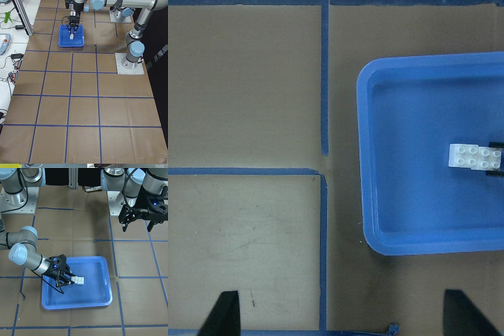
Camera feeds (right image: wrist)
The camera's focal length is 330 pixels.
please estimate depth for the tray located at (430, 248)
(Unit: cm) About 45.5 centimetres
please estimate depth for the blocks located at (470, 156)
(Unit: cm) About 45.7 centimetres
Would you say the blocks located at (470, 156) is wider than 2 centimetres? Yes
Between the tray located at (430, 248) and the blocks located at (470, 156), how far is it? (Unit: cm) About 13.7 centimetres
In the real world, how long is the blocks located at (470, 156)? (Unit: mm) About 70 millimetres
